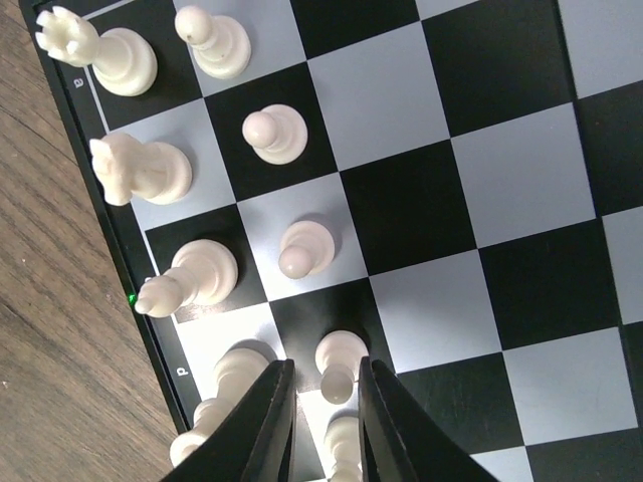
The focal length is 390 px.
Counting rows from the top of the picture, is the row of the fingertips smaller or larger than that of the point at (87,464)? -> Smaller
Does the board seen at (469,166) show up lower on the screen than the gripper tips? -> No
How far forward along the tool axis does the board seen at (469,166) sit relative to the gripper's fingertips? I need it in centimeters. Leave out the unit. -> 3
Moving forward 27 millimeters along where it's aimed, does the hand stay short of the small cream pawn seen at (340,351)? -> No
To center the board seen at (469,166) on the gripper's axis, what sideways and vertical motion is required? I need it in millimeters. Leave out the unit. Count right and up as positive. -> [+39, +45]
